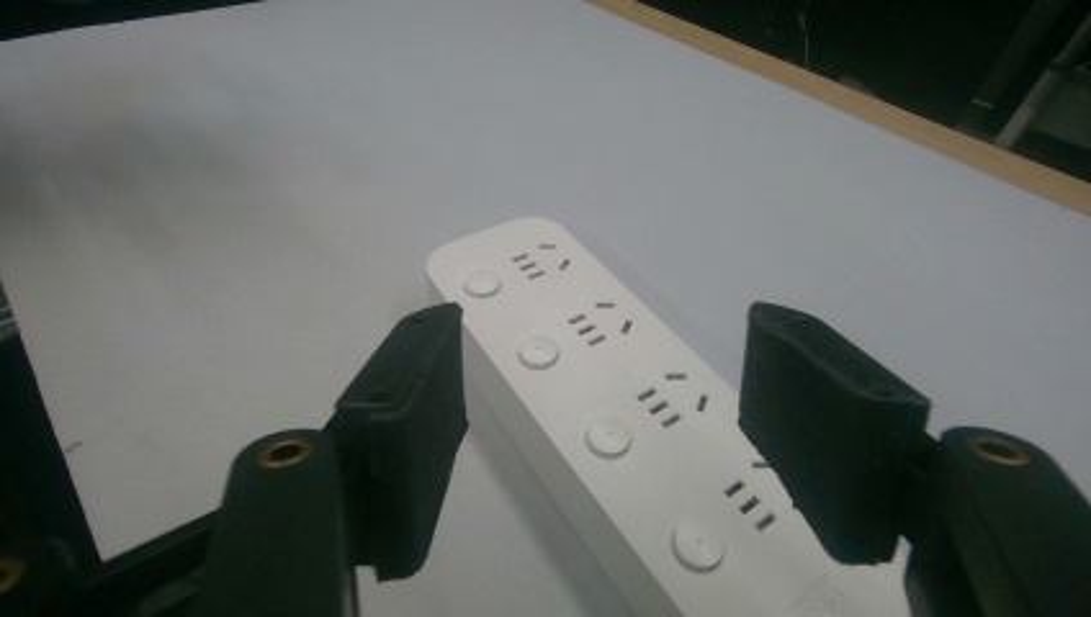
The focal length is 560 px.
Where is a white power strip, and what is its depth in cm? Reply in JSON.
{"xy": [616, 412], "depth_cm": 19.3}
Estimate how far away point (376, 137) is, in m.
0.366
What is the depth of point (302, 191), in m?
0.319
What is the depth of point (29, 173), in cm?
31.2
